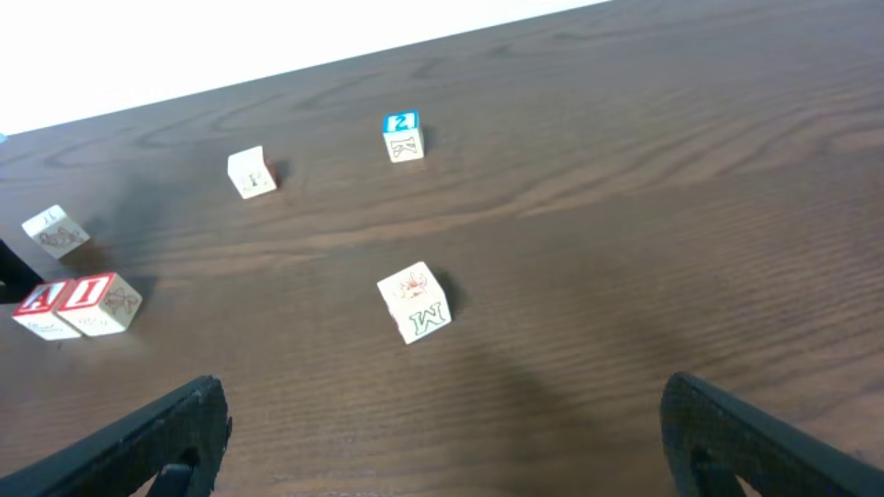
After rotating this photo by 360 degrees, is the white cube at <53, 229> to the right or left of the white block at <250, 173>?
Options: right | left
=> left
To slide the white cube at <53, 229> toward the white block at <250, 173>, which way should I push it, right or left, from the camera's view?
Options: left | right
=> right
